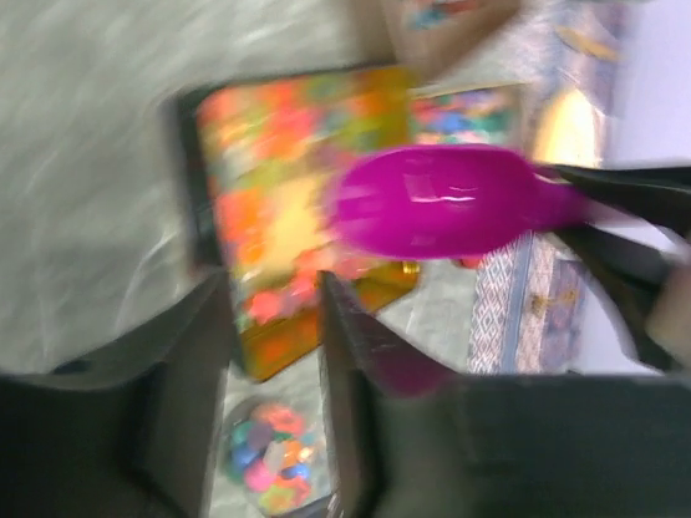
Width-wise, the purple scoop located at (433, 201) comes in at six centimetres.
